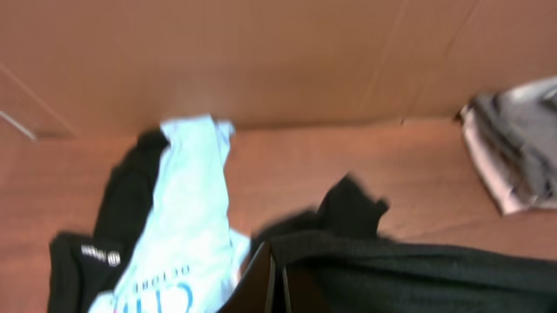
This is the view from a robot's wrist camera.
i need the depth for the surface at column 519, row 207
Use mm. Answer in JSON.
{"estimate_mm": 586}

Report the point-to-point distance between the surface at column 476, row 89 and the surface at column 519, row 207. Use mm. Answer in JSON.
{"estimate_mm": 274}

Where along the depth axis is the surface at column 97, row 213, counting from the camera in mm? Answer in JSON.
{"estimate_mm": 571}

